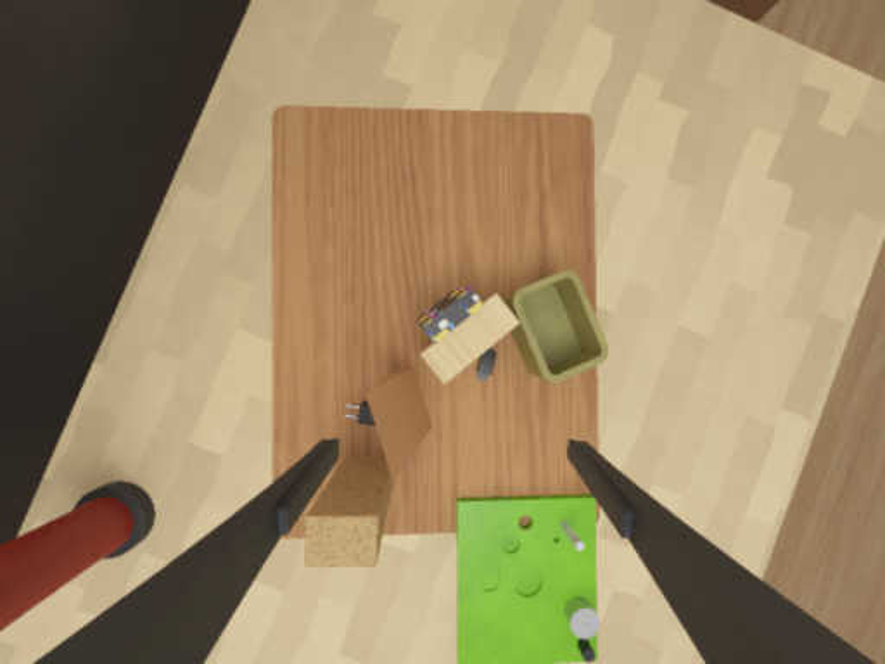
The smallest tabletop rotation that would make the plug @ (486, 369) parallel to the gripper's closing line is 73 degrees.
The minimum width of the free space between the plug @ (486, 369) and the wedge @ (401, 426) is 77 millimetres.
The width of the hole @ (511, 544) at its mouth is 24 millimetres.
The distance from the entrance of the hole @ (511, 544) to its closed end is 6 millimetres.
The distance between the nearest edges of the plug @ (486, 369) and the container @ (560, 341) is 31 millimetres.
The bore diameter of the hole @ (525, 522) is 20 millimetres.
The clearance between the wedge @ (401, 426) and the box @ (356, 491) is 31 millimetres.
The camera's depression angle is 87 degrees.
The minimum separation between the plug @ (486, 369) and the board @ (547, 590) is 159 millimetres.
